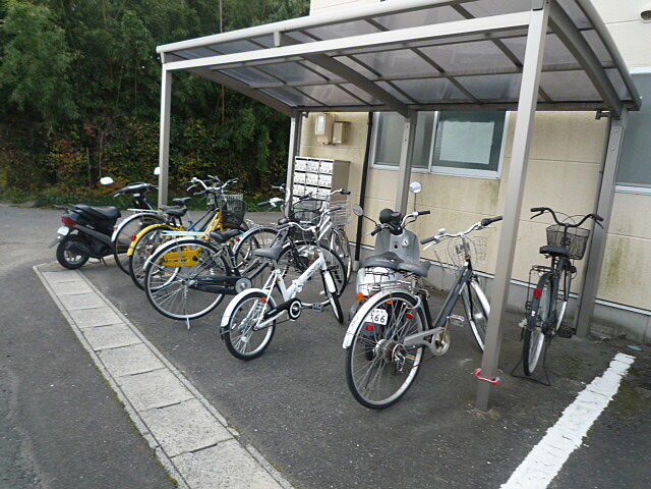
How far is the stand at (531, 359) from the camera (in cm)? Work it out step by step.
Opposite edges: (542, 332), (542, 384)
Real size ≈ 35.7 cm
Size in the image = 384 − 332 = 52 px
Focal length ≈ 470 px
Distance from the camera = focal length × real size ÷ size in the image = 470 × 35.7 ÷ 52 = 322.7 cm
